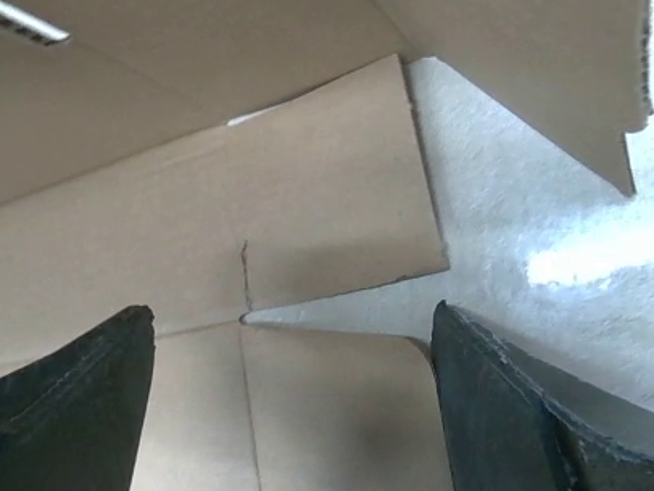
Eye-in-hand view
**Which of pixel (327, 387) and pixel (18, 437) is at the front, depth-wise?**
pixel (18, 437)

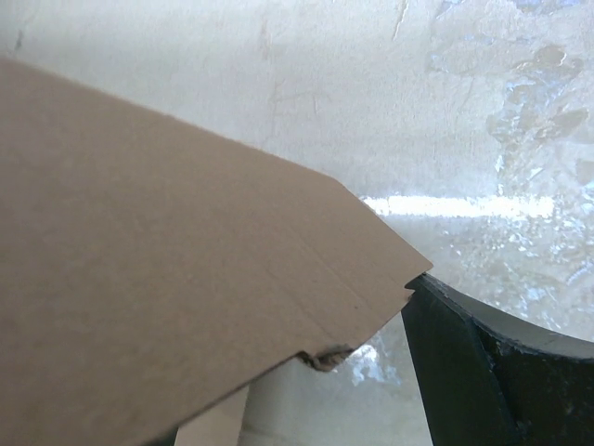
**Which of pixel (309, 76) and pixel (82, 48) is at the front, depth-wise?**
pixel (309, 76)

